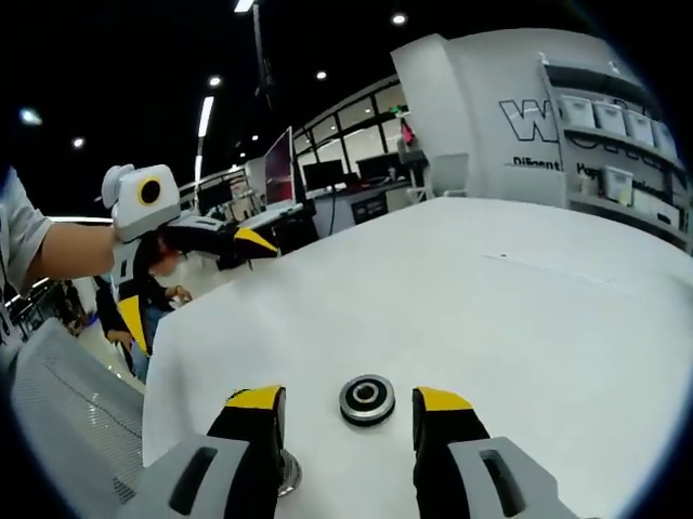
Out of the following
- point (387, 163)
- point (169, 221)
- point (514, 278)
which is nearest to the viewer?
point (169, 221)

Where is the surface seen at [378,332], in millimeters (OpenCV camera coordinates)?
(33, 62, 247)

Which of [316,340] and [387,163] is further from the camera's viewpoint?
[387,163]

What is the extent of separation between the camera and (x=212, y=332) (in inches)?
12.31

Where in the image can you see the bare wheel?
(289,471)

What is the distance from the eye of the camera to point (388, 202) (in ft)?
7.261

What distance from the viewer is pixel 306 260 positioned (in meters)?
0.523

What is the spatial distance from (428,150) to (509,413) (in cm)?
246.4

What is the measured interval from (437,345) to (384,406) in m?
0.093

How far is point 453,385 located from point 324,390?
0.113m

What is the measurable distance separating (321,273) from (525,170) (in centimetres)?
96.3

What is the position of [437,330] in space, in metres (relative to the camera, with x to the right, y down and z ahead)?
(0.096, 0.058, 0.228)

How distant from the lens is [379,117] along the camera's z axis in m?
3.045

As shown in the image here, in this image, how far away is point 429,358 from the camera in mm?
196

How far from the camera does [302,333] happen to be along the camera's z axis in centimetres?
27.2

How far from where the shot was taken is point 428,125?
1.875 m

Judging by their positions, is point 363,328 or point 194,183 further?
point 194,183

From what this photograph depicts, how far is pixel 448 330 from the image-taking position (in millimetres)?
223
